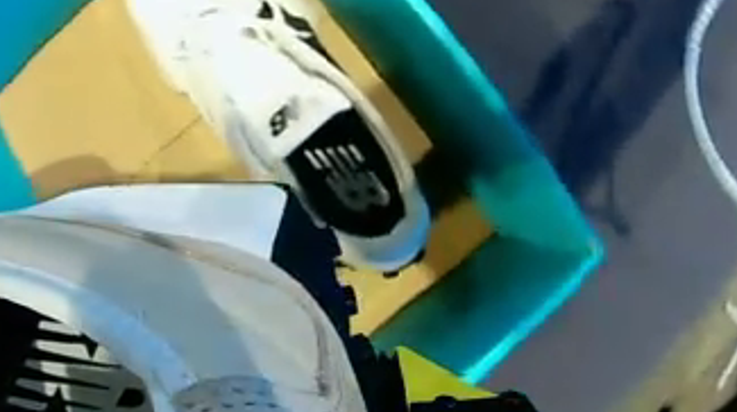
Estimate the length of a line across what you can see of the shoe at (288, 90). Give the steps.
Physical size: about 7.2 cm
Edges: (220, 132), (332, 63)
Apparent size = sqrt((332 - 220)^2 + (132 - 63)^2) = 132 px
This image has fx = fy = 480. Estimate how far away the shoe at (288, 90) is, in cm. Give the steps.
Distance from the camera = focal length * physical size / apparent size = 480 * 7.2 / 132 = 26.2 cm
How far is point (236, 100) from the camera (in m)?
0.253
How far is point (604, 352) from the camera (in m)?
0.374
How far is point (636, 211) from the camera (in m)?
0.377
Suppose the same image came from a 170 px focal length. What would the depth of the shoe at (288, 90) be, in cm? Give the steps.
Distance from the camera = focal length * physical size / apparent size = 170 * 7.2 / 132 = 9.3 cm
